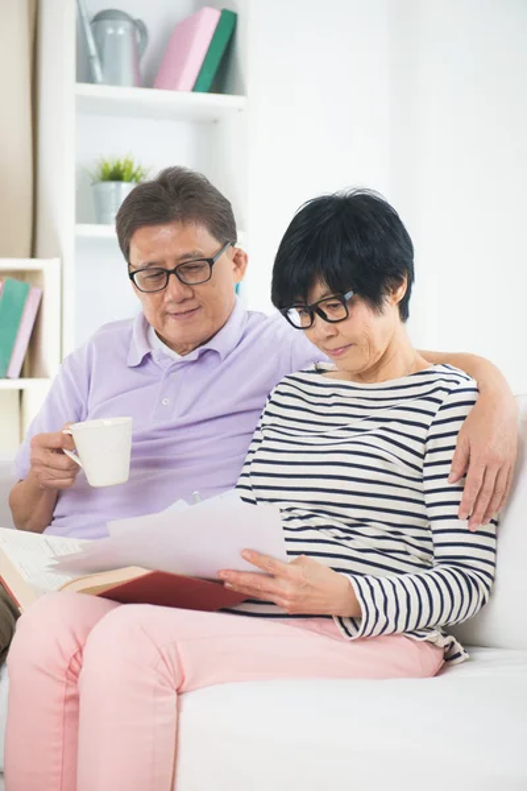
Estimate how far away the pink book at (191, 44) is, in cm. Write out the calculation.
Endpoints: (204, 6), (172, 90)
True size ~ 25.6 cm
Size in the image = sqrt((204 - 172)**2 + (90 - 6)**2) = 90 px
Focal length ~ 1070 px
Distance from the camera = focal length * true size / size in the image = 1070 * 25.6 / 90 = 304.4 cm
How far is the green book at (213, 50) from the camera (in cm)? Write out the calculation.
Endpoints: (231, 10), (202, 92)
True size ~ 25.1 cm
Size in the image = sqrt((231 - 202)**2 + (92 - 10)**2) = 87 px
Distance from the camera = focal length * true size / size in the image = 1070 * 25.1 / 87 = 308.7 cm
